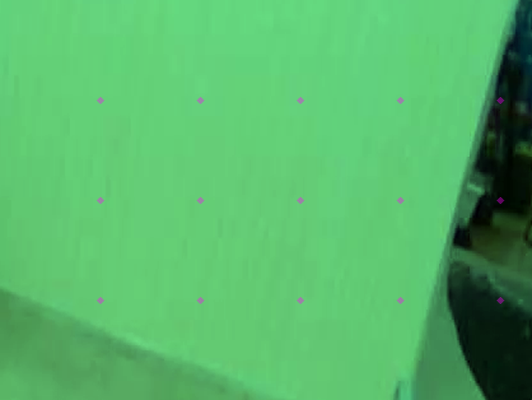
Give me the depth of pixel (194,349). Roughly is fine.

136 centimetres.

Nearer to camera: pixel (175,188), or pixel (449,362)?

Pixel (175,188).

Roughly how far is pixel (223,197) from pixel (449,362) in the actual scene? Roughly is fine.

103 centimetres.

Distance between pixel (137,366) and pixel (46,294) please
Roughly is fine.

25 centimetres.

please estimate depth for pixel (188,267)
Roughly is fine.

134 centimetres.

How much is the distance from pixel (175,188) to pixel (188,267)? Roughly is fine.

13 centimetres.

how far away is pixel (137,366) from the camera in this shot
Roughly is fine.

127 centimetres.

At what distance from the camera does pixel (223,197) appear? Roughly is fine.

133 centimetres.

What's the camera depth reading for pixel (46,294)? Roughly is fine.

134 centimetres.

